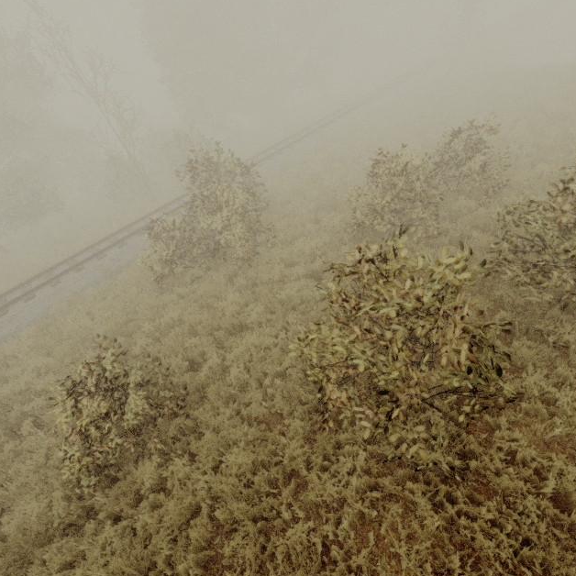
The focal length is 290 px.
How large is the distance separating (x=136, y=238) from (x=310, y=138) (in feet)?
43.7

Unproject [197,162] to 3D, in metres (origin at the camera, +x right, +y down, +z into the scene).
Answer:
(-3.15, -4.36, 10.23)

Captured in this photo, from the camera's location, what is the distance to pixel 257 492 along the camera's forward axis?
15.5ft

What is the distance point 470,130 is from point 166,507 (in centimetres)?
1143

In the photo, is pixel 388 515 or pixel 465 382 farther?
pixel 388 515

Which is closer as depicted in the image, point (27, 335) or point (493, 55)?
point (27, 335)

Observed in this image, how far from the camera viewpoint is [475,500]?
4.01m

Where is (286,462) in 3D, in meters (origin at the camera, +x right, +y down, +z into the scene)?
(-0.02, 2.87, 4.82)

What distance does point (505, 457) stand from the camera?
13.2 ft

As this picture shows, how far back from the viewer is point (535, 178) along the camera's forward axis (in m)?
9.13

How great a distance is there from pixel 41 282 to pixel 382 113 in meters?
22.2

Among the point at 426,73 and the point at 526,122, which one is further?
the point at 426,73

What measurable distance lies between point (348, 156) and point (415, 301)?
593 inches

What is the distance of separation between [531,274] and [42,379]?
1156cm

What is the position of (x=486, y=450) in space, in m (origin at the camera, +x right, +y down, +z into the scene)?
(2.74, 2.25, 4.05)

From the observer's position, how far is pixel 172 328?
8.75 meters

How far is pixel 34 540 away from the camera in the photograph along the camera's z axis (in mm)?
4919

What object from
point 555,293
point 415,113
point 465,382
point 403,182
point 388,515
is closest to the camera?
point 465,382

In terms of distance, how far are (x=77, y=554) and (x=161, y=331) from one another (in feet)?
16.2

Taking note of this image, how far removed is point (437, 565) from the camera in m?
3.63

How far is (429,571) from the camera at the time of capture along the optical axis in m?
3.47

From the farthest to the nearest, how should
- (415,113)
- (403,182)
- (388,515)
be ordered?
(415,113) > (403,182) > (388,515)

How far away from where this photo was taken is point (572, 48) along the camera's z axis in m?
22.5
